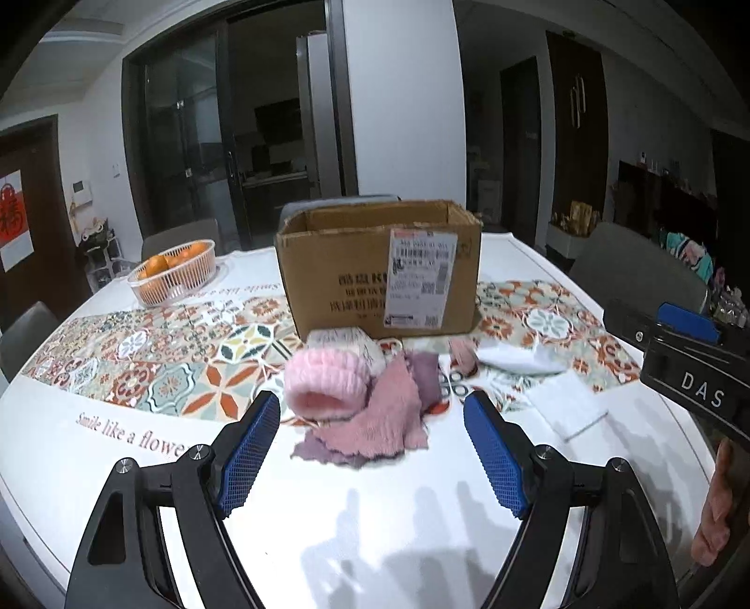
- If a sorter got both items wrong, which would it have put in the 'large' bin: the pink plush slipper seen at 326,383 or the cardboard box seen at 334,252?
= the pink plush slipper
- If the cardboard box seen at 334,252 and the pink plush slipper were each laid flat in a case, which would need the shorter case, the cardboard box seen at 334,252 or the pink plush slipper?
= the pink plush slipper
